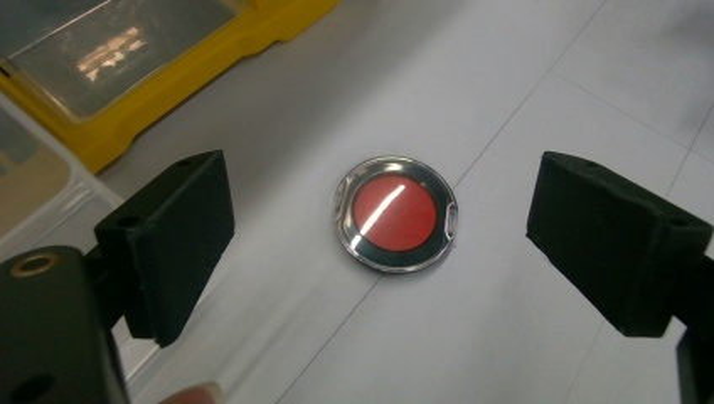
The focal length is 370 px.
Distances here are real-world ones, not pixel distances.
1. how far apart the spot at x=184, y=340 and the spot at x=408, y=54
8.1 inches
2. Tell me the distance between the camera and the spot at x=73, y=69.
8.3 inches
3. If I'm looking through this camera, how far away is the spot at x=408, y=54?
9.4 inches
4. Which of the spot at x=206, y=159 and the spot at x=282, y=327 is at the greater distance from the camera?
The spot at x=282, y=327
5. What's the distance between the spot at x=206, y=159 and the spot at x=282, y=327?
3.9 inches
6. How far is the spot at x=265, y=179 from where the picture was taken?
7.6 inches
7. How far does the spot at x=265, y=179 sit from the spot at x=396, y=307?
3.7 inches
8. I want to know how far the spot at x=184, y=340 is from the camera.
6.2 inches
